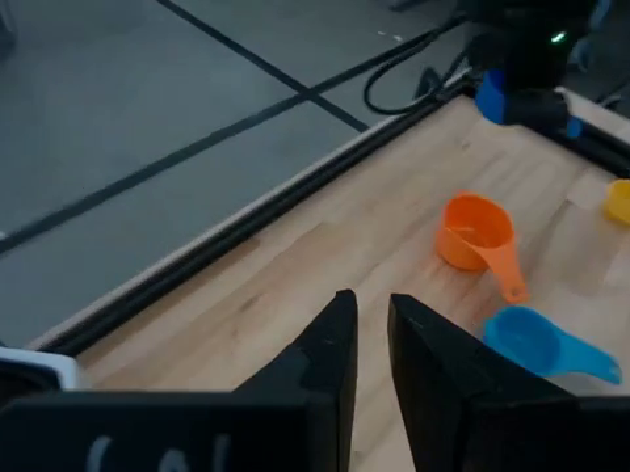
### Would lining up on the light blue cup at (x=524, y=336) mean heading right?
yes

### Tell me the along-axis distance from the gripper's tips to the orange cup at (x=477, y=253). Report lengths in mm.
roughly 349 millimetres

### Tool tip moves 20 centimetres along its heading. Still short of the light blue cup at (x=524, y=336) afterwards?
yes

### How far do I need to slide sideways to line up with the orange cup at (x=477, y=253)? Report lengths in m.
right 0.145 metres

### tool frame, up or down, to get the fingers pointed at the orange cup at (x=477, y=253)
down

